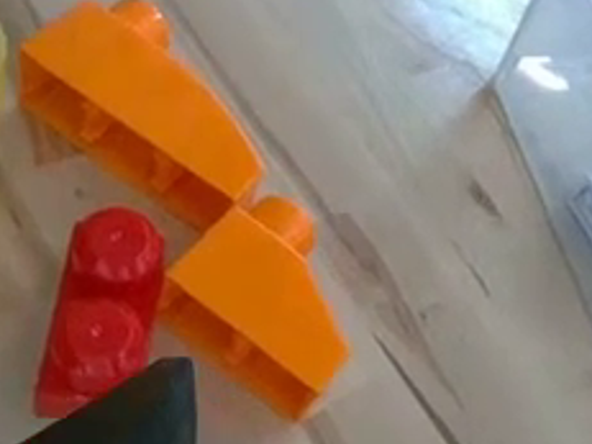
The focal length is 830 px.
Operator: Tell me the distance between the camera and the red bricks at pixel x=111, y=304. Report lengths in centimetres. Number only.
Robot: 25.5
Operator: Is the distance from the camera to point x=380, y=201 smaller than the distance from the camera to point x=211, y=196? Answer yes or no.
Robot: no
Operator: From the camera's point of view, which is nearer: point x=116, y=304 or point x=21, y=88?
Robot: point x=116, y=304
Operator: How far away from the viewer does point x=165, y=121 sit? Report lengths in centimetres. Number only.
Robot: 30.1
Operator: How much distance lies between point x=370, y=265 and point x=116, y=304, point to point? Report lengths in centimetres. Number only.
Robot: 11.0
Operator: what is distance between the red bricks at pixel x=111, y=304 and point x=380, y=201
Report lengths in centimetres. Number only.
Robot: 13.3
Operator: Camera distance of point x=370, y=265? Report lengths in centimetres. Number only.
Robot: 32.8
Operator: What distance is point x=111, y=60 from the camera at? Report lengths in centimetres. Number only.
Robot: 30.8
